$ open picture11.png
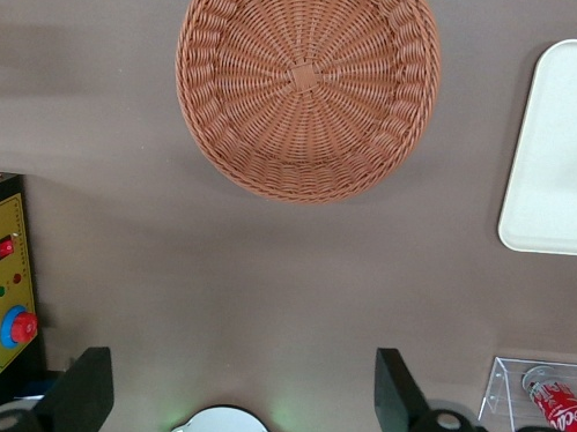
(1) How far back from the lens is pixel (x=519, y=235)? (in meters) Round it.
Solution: From where the picture was taken, pixel (x=519, y=235) is about 0.60 meters away.
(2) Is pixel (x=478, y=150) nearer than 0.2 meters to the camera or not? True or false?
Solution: False
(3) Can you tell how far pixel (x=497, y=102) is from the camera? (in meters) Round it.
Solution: Along the camera's viewing axis, pixel (x=497, y=102) is 0.55 meters out.
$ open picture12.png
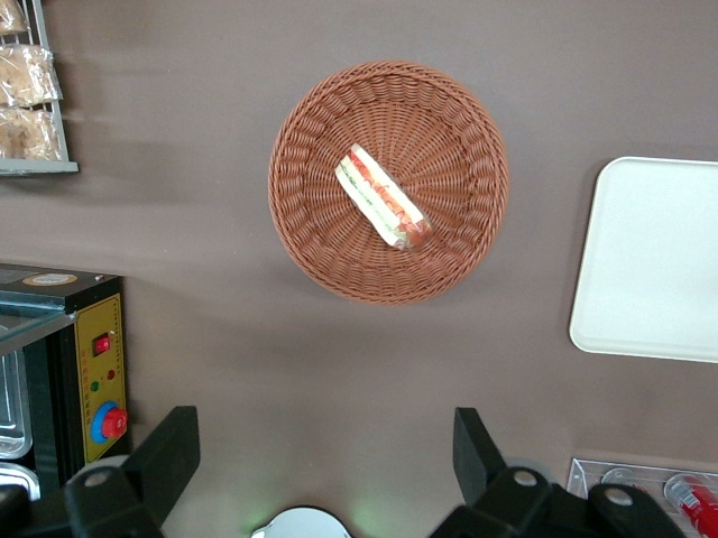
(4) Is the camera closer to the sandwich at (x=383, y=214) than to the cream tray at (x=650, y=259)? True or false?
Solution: True
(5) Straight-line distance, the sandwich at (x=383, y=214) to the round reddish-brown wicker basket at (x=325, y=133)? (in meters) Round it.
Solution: From the sandwich at (x=383, y=214) to the round reddish-brown wicker basket at (x=325, y=133) it is 0.16 meters.
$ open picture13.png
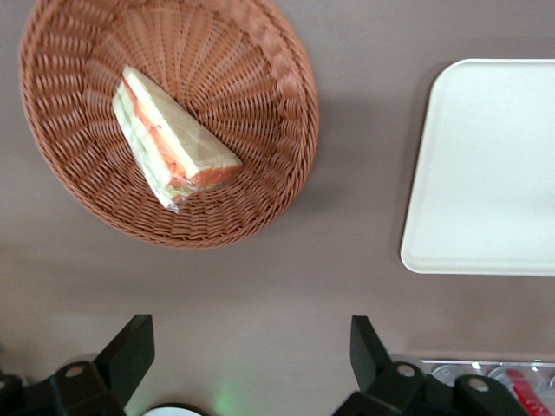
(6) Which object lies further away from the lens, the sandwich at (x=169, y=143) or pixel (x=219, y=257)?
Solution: Out of the sandwich at (x=169, y=143) and pixel (x=219, y=257), the one further from the camera is pixel (x=219, y=257).
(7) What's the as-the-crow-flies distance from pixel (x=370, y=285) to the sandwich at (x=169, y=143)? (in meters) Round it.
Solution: Pixel (x=370, y=285) and the sandwich at (x=169, y=143) sit about 0.34 meters from each other.
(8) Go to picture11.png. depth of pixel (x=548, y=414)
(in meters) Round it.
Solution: The range from the camera to pixel (x=548, y=414) is 0.60 meters.
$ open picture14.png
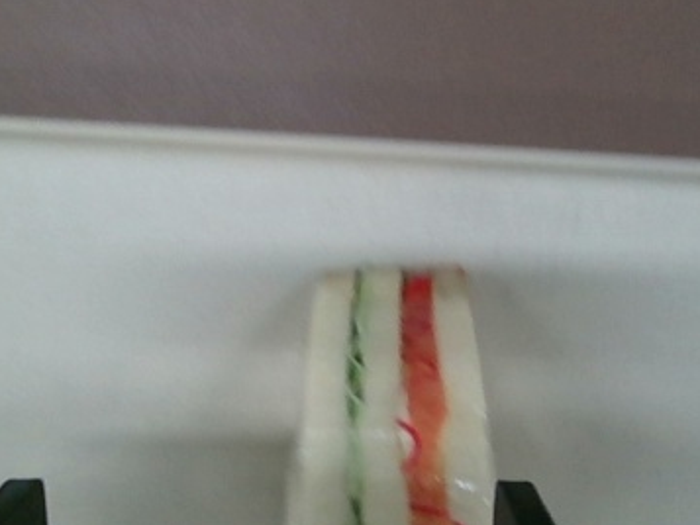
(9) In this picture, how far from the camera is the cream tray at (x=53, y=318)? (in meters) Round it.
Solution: From where the picture was taken, the cream tray at (x=53, y=318) is about 0.25 meters away.
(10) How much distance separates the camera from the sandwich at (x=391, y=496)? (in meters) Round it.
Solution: The camera sees the sandwich at (x=391, y=496) at a depth of 0.17 meters.
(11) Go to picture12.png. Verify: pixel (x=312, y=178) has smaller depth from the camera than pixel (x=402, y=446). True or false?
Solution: True
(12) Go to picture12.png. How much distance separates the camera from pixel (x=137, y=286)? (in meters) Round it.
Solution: Pixel (x=137, y=286) lies at roughly 0.64 meters from the camera.
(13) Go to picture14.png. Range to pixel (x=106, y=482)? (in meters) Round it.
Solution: Looking through the camera, pixel (x=106, y=482) is about 0.26 meters away.
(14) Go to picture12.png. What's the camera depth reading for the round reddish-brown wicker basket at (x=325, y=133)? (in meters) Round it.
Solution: The z-distance from the camera to the round reddish-brown wicker basket at (x=325, y=133) is 0.56 meters.
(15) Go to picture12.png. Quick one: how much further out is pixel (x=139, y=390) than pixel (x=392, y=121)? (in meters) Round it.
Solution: Relative to pixel (x=392, y=121), pixel (x=139, y=390) is further back by 0.13 meters.
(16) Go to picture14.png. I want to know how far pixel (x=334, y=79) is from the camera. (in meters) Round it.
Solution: The distance from the camera to pixel (x=334, y=79) is 0.24 meters.
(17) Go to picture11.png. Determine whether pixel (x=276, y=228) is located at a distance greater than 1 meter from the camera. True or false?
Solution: False
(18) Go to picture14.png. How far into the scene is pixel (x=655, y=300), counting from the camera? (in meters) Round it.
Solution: Relative to the camera, pixel (x=655, y=300) sits at a depth of 0.25 meters.
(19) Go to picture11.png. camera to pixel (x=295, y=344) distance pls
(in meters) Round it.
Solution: Pixel (x=295, y=344) sits 0.68 meters from the camera.
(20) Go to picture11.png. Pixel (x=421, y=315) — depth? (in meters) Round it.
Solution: From where the picture was taken, pixel (x=421, y=315) is about 0.66 meters away.
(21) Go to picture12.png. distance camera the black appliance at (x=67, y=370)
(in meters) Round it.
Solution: From where the picture was taken, the black appliance at (x=67, y=370) is about 0.54 meters away.
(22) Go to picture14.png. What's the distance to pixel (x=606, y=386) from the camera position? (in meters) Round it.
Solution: The estimated depth of pixel (x=606, y=386) from the camera is 0.25 meters.
